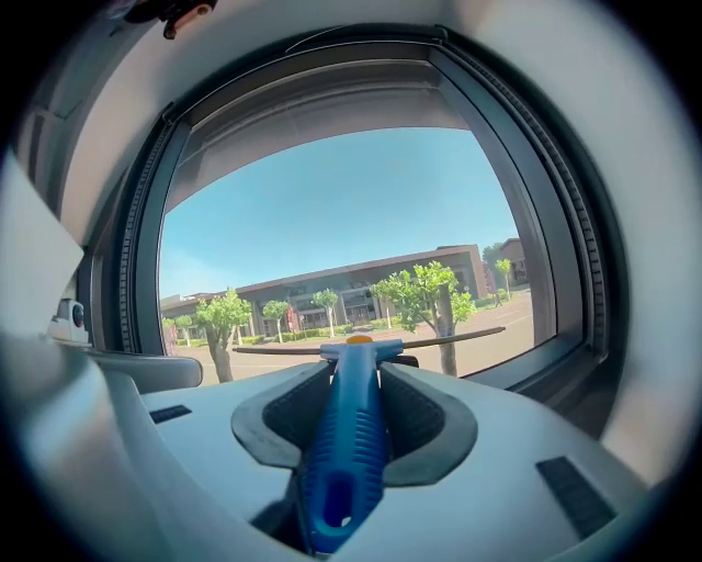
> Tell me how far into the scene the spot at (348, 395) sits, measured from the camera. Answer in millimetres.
80mm
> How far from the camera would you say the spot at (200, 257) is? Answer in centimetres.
69cm
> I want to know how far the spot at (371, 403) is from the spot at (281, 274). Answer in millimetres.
631mm
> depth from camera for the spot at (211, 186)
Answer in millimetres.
755mm
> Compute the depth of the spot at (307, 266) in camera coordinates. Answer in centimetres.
62cm
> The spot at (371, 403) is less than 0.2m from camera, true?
yep
